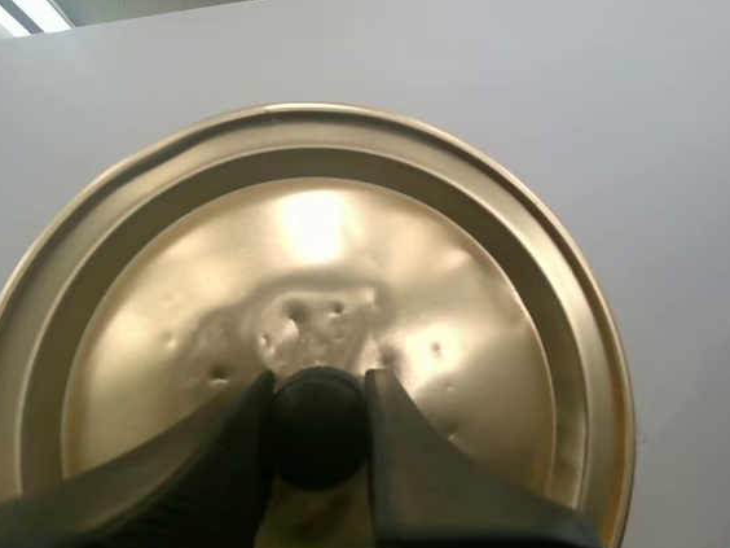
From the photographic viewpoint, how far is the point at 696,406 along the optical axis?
1.550 ft

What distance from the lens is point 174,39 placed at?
0.320 meters

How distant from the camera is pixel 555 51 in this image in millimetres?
371

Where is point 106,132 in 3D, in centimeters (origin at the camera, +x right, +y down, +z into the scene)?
(-16.1, -8.8, 31.3)

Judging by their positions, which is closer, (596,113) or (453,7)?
(453,7)

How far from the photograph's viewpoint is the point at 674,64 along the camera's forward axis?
1.415 ft

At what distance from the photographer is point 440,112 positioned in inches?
13.90

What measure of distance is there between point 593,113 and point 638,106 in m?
0.053

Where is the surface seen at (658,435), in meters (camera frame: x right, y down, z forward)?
(0.276, 0.153, 0.468)

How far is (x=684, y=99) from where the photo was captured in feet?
1.474

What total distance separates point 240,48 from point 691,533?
58.3 cm

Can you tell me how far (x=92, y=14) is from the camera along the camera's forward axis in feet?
8.072

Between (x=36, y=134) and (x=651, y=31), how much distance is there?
46.4 cm

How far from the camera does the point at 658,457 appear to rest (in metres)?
0.469

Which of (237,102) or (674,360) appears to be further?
(674,360)

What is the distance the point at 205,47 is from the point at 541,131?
0.818 feet

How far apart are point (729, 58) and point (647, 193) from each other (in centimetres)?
14.9

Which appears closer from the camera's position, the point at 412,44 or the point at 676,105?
the point at 412,44

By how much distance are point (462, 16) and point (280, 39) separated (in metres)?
0.130

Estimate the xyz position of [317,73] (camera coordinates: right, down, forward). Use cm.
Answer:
(-3.1, -13.4, 33.4)

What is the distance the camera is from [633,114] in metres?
0.438
